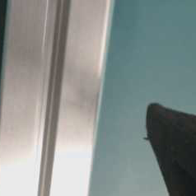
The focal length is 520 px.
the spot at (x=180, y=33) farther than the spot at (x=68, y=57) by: 0.046 meters
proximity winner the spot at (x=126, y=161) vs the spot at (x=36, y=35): the spot at (x=36, y=35)
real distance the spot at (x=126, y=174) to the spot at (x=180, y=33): 0.064 meters
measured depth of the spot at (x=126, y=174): 0.229 meters
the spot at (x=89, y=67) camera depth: 0.174 meters
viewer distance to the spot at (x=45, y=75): 0.175 meters
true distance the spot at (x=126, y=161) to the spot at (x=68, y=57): 0.072 meters
